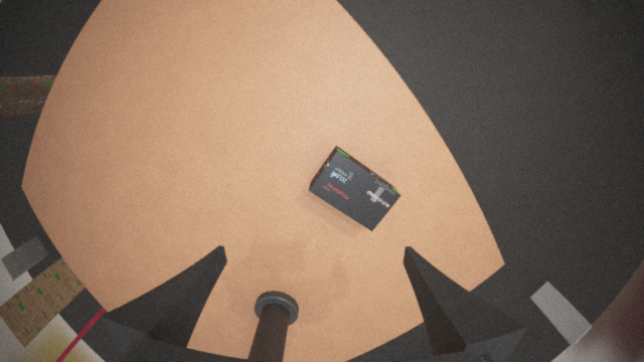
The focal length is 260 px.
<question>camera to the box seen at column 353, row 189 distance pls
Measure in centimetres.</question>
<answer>36.2 centimetres.</answer>
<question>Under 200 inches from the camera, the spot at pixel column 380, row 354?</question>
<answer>Yes.</answer>
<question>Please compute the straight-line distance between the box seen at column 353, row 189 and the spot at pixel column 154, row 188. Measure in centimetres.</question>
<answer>36.3 centimetres.</answer>
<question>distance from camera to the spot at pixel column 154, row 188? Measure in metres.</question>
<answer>0.417 metres.</answer>
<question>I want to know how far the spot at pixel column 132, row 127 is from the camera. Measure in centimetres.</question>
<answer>38.5 centimetres.</answer>
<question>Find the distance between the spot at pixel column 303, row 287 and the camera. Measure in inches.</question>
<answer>18.3 inches.</answer>
